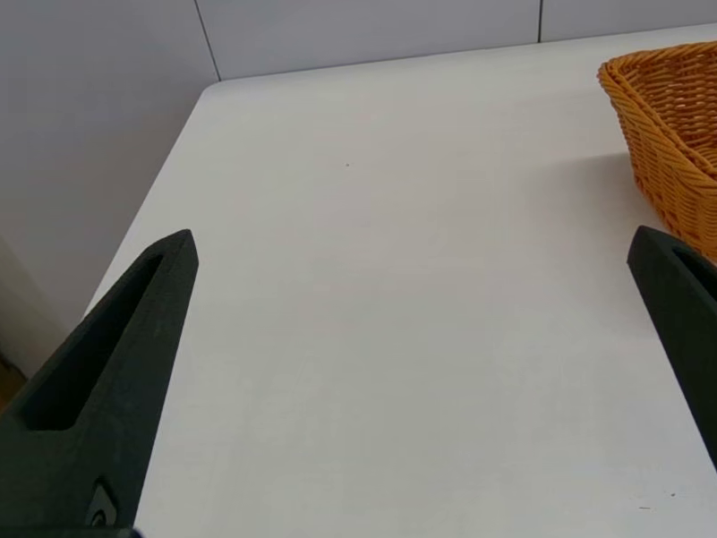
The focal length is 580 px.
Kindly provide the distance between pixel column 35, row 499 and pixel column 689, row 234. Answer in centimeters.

In the real scene, pixel column 35, row 499 and pixel column 689, row 234 are separated by 40.2 cm, point to point.

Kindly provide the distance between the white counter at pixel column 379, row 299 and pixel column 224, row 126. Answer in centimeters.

In the real scene, the white counter at pixel column 379, row 299 and pixel column 224, row 126 are separated by 30.7 cm, point to point.

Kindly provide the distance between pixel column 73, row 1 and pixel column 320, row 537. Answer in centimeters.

In the real scene, pixel column 73, row 1 and pixel column 320, row 537 are separated by 60.5 cm, point to point.

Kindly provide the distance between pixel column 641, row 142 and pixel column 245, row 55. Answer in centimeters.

In the real scene, pixel column 641, row 142 and pixel column 245, row 55 are separated by 45.4 cm, point to point.

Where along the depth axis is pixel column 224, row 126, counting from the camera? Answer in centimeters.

Measured from the camera, pixel column 224, row 126 is 60.7 cm away.

